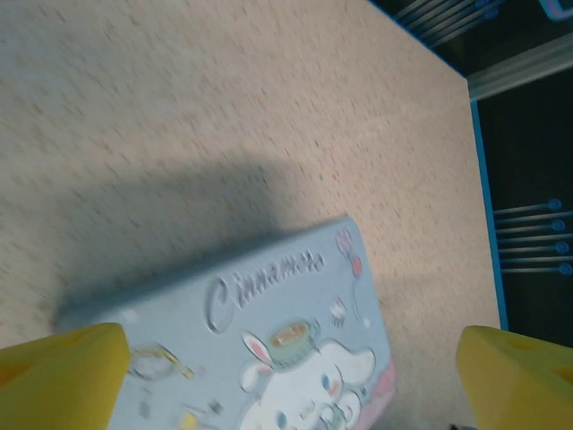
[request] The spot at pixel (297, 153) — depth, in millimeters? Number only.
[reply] 315
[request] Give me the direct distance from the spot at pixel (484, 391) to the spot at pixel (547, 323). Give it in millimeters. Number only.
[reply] 659
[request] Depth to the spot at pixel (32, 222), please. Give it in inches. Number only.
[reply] 7.0
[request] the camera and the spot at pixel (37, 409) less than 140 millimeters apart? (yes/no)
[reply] yes
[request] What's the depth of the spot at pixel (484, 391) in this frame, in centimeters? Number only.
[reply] 8.1
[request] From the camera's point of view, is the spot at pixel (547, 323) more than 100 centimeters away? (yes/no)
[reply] no
